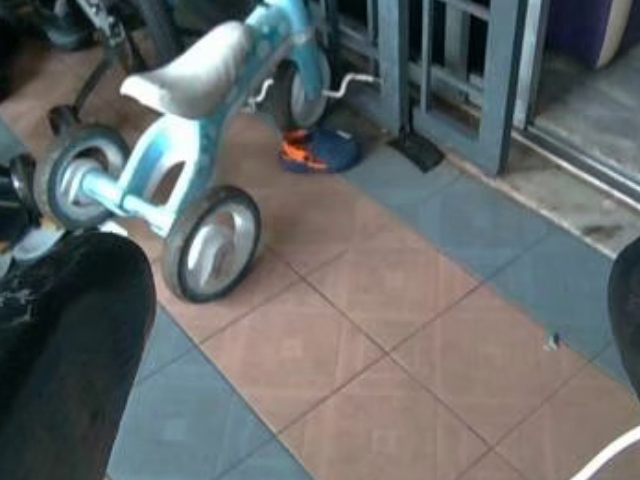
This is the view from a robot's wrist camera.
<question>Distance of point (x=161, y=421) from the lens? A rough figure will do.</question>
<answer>1.03 m</answer>
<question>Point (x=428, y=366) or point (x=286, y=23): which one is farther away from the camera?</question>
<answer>point (x=286, y=23)</answer>
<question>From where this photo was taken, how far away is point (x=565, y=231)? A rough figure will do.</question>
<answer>1.19 m</answer>
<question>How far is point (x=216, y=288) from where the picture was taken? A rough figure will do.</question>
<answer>1.13 m</answer>
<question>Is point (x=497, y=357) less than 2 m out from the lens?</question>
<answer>yes</answer>
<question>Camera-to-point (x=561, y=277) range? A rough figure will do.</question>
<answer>1.12 m</answer>
